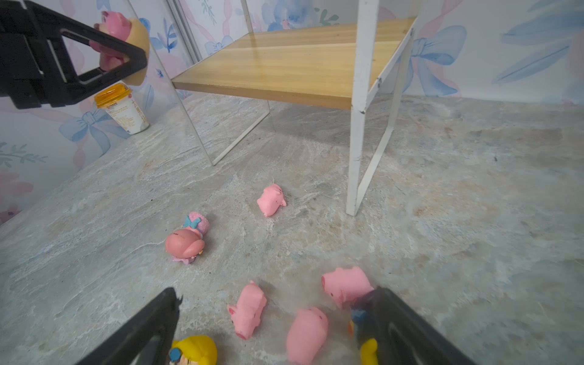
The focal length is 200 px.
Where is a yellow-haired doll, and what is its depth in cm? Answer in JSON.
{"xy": [193, 350], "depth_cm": 18.5}
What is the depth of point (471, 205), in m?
0.256
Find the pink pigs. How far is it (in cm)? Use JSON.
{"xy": [271, 199], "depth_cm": 29.4}
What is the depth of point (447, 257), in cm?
22.4
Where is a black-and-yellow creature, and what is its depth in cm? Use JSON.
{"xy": [368, 350], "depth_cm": 16.1}
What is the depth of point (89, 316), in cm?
26.3
